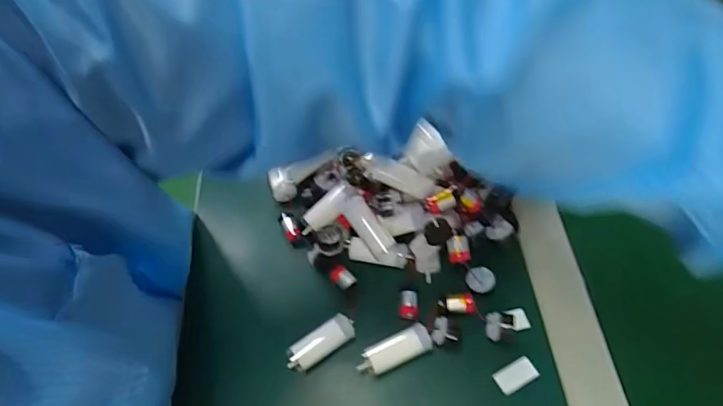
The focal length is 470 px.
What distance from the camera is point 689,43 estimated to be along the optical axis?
0.180m

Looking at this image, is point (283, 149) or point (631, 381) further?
point (631, 381)

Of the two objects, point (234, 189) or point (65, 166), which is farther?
point (234, 189)

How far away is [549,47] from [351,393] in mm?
271

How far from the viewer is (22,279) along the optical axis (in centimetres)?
18.7

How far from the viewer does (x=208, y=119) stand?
0.207 metres

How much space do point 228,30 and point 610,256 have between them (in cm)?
46.1

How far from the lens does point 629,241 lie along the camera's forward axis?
48.5cm

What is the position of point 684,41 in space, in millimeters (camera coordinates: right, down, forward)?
(124, -62, 180)

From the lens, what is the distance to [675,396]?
0.485 meters

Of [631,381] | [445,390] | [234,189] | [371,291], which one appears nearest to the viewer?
[445,390]

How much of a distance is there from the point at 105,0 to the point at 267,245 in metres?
0.333

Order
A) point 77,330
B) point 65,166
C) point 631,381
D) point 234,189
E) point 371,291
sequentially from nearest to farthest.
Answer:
point 65,166 → point 77,330 → point 371,291 → point 234,189 → point 631,381

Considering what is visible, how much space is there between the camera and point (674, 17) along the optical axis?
17.9cm

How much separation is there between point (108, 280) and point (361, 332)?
199 millimetres

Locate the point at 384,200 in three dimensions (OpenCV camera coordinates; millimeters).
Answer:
(18, -2, 368)

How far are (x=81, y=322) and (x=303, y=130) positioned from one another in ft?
0.440

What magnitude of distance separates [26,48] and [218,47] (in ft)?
0.210

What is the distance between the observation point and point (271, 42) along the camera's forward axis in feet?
0.641

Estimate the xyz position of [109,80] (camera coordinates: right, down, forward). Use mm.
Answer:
(-94, -46, 176)

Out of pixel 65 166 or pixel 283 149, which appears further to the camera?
pixel 283 149

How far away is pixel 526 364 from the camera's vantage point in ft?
1.160

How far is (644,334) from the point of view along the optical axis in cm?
49.9
